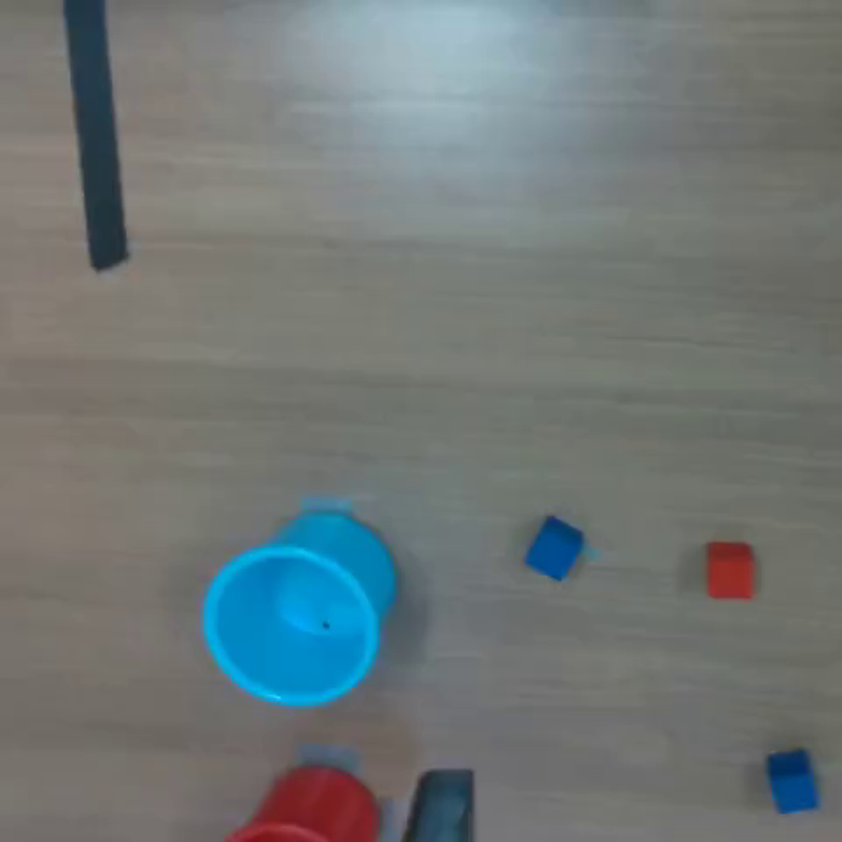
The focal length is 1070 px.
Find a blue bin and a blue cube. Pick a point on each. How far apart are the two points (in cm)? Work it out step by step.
Blue bin: at (293, 609), depth ≈ 67.2 cm
Blue cube: at (558, 542), depth ≈ 62.3 cm
Difference across the image ≈ 17.2 cm
Depth difference = 67.2 - 62.3 = 4.9 cm
Straight-line distance = sqrt(difference across the image^2 + depth difference^2) = sqrt(17.2^2 + 4.9^2) = 17.9 cm
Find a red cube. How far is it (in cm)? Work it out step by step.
Position in the image: (730, 562)
Opposite edges: (730, 542), (730, 599)
Span in pixels = 599 - 542 = 57 px
Real span ≈ 3.3 cm
Distance = focal length * real span / span in pixels = 1070 * 3.3 / 57 = 61.9 cm
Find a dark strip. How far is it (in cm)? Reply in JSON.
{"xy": [92, 78], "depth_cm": 59.5}
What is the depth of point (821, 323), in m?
0.596
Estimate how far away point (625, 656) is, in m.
0.669
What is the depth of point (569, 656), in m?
0.673
